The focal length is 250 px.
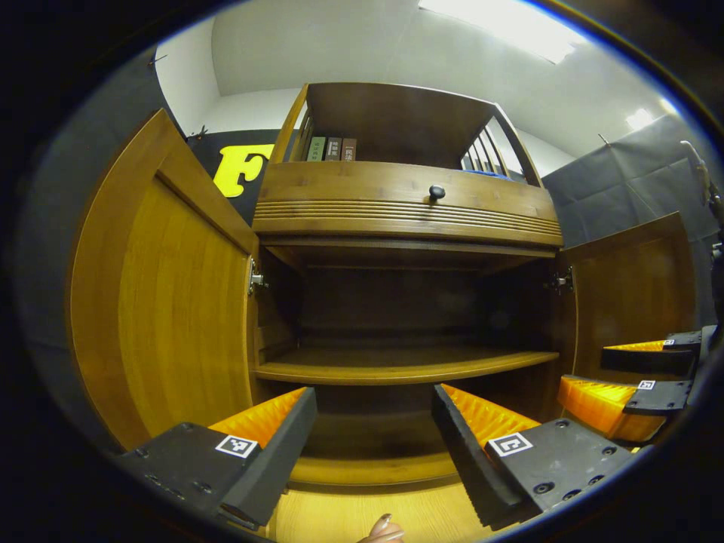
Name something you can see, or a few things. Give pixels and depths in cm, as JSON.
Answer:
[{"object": "open top shelf", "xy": [404, 121], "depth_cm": 64.2}]

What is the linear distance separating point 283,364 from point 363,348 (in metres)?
0.28

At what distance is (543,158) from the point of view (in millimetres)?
1437

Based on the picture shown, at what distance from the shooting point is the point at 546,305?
1.253 feet

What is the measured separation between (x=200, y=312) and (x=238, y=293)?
100 millimetres

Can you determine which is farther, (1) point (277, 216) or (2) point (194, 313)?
(1) point (277, 216)

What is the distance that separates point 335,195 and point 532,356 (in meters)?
0.48

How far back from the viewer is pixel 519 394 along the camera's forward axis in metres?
0.40

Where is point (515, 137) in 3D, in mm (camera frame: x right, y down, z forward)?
(409, -417, 458)

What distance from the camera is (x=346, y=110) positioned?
0.60 metres

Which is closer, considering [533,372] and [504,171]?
[533,372]

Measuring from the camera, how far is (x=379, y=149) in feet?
2.62

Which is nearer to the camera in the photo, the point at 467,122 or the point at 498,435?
the point at 498,435

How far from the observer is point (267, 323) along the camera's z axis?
1.272ft

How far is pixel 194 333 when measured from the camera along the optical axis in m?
0.16

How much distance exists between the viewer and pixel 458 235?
1.138ft

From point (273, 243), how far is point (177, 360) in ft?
0.84

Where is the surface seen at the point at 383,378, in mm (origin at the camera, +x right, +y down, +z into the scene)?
(29, 171, 309)
